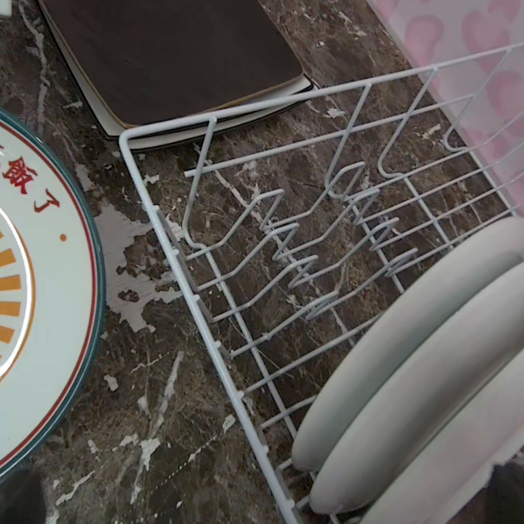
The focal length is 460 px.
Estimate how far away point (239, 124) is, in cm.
42.2
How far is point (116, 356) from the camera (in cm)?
31.6
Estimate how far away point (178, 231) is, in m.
0.374
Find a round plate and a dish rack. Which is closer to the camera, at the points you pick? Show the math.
Round plate: pixel (495, 248), depth ≈ 22.3 cm
Dish rack: pixel (437, 149), depth ≈ 53.0 cm
Depths: 22.3 < 53.0
Answer: round plate
